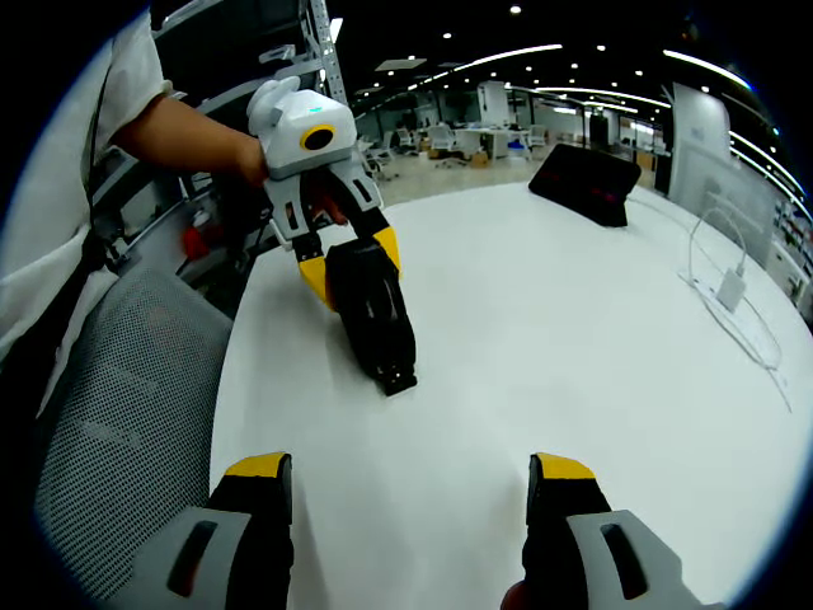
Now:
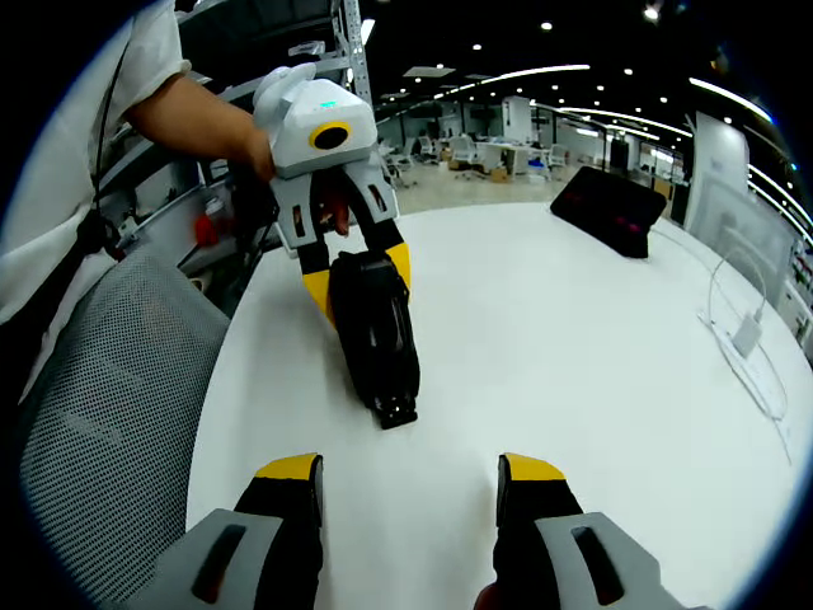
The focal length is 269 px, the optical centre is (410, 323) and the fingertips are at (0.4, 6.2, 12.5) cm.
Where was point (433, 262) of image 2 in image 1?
[420, 247]
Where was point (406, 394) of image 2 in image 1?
[404, 361]
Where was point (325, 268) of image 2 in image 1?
[320, 255]
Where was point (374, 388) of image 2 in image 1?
[374, 357]
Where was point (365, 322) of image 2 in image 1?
[362, 295]
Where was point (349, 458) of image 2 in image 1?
[356, 429]
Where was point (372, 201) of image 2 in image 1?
[358, 193]
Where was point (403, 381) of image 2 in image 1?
[401, 350]
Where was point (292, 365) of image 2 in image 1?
[297, 350]
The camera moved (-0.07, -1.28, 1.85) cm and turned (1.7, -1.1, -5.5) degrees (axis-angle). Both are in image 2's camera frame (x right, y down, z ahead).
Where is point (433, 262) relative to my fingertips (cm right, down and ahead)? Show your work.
In image 1: (420, 247)
Lens distortion: small
Without the rotation = (420, 247) rotated by (-1.7, 1.1, 5.5) degrees = (432, 257)
Shift in y = 257 − 262 = -5 px, too small to triangulate
Depth ≈ 32.0 cm
Right of the camera ≈ 2.8 cm
Down from the camera ≈ -7.4 cm
Offset = (right, down, depth) − fingertips = (2.8, -7.4, 32.0) − (0.4, 6.2, 12.5) = (2.4, -13.6, 19.5) cm
If I closed now, would that point be between the fingertips? no
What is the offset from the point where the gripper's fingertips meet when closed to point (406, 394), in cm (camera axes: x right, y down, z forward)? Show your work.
In image 1: (404, 361)
Lens distortion: small
Without the rotation = (404, 361) rotated by (-1.7, 1.1, 5.5) degrees = (405, 369)
Shift in y = 369 − 394 = -25 px
Pixels from centre = 369 − 323 = 46 px
Depth = (focal length × move down − pixels from centre × move ahead) / shift = (269 × (-1.28) − 46 × 1.85) / (-25) = (-344.32 − 85.1) / (-25) = -429.42 / (-25) = 17.2 cm
Right of the camera = (x − centre x) × depth / focal length = (406 − 410) × 17.2 / 269 = -0.3 cm
Down from the camera = (y − centre y) × depth / focal length = (394 − 323) × 17.2 / 269 = 4.5 cm
Offset = (right, down, depth) − fingertips = (-0.3, 4.5, 17.2) − (0.4, 6.2, 12.5) = (-0.7, -1.7, 4.7) cm
If I closed now, would that point be between the fingertips? no
